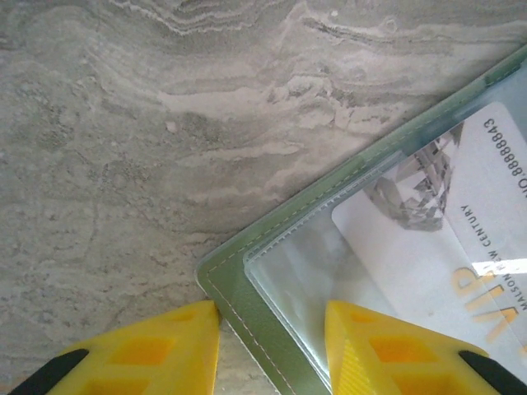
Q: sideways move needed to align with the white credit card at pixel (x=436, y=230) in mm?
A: 47 right
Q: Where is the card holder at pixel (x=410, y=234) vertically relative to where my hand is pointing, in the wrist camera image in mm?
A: 23 up
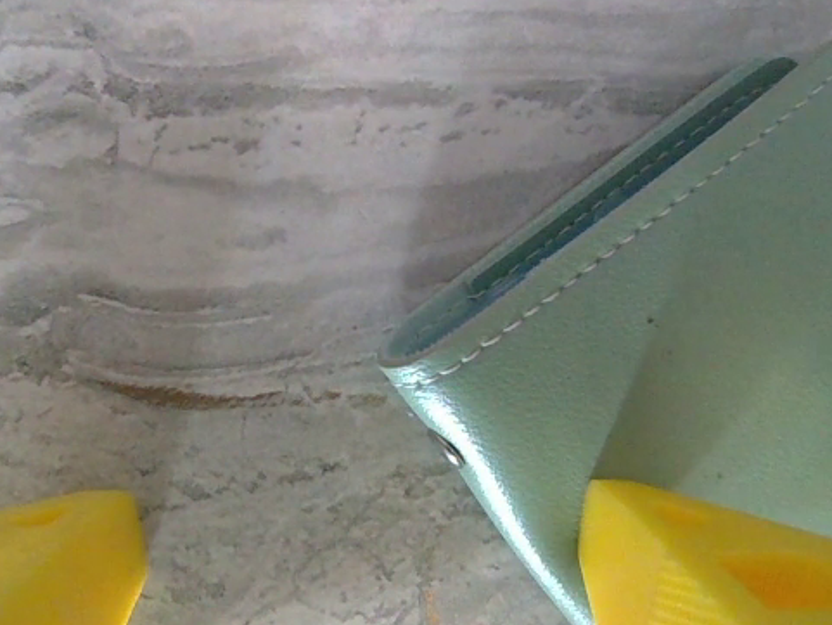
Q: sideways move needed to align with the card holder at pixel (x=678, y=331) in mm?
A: 42 right
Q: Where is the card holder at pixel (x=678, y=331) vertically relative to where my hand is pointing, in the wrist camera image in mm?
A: 26 up
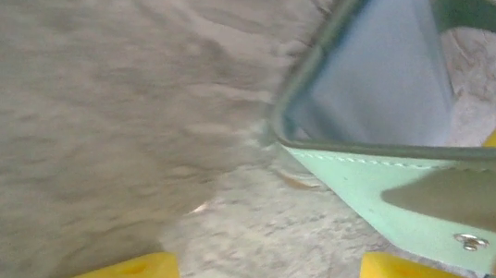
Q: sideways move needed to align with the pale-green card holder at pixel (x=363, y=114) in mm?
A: 37 right
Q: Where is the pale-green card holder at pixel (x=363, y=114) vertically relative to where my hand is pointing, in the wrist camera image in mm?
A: 17 up
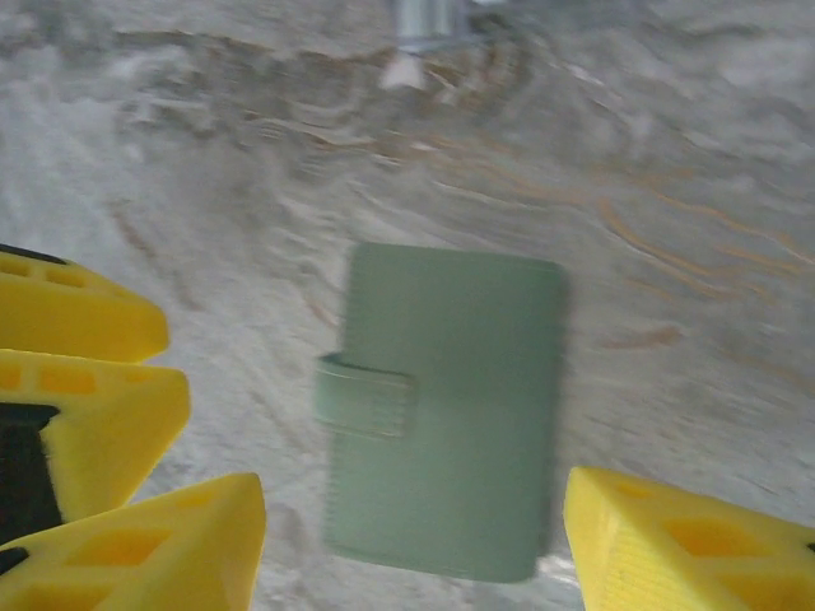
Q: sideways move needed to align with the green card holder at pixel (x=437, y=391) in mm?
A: 8 right
